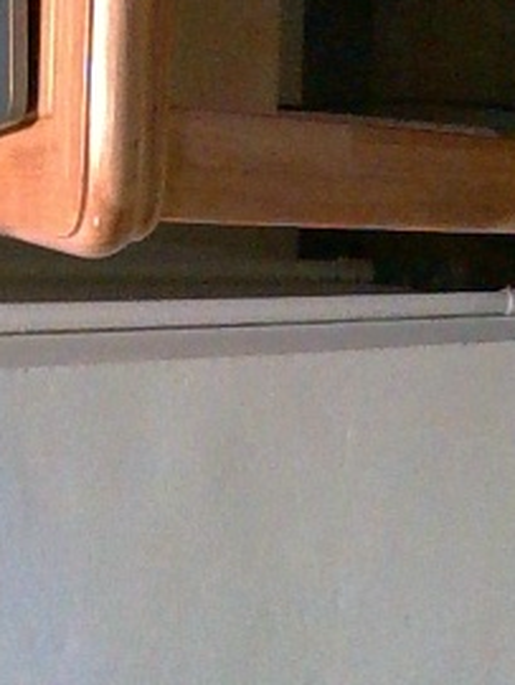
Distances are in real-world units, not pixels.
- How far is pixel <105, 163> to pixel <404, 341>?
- Roughly 48.2 centimetres.
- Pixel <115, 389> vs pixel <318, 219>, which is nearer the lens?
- Pixel <318, 219> is in front.
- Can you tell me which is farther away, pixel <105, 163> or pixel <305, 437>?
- I think pixel <305, 437>.
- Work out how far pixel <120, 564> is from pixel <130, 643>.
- 5.2 centimetres or so.
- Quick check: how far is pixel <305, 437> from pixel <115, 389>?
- It comes to 14.2 centimetres.
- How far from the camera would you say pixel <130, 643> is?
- Depth: 67.1 centimetres.
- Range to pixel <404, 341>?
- Depth: 76.1 centimetres.
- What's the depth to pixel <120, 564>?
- Roughly 66.3 centimetres from the viewpoint.
